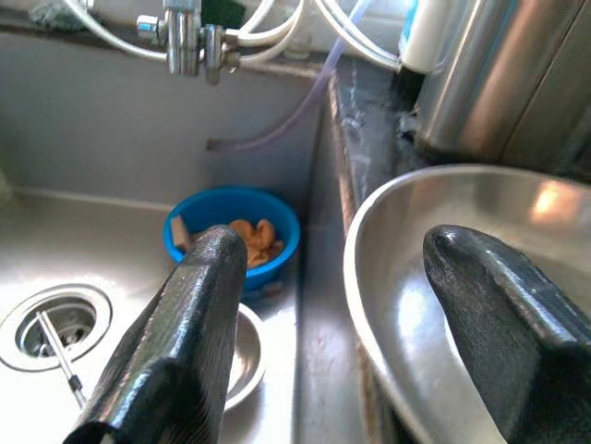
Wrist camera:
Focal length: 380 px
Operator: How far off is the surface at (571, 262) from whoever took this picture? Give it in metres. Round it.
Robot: 0.17 m
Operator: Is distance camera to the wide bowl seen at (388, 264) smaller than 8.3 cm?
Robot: nope
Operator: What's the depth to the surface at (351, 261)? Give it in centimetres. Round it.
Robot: 13 cm
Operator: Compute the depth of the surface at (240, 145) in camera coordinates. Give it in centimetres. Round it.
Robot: 46 cm
